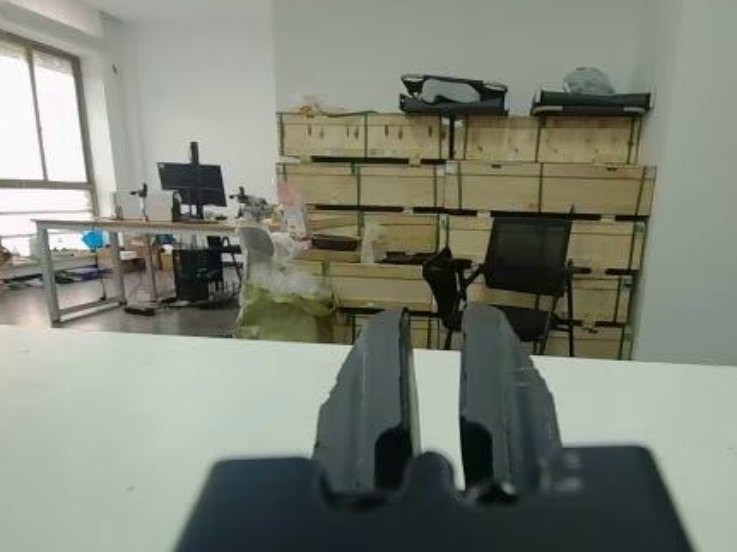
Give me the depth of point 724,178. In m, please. around 2.154 m
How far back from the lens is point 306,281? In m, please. around 2.752 m
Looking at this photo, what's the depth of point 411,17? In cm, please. around 303.7 cm
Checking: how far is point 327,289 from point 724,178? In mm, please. around 2004 mm
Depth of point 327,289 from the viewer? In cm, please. around 281.9 cm
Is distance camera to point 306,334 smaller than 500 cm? yes
